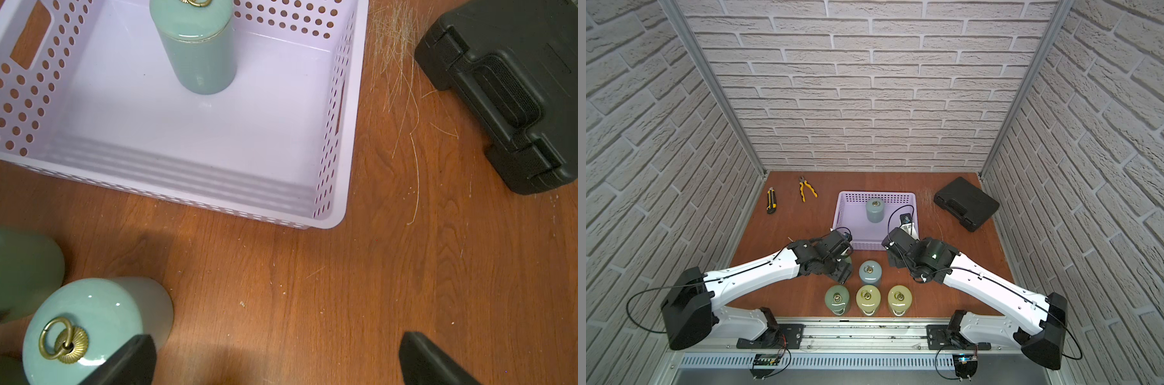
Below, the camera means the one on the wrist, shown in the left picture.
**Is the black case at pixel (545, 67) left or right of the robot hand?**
right

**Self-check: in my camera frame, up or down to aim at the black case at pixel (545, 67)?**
up

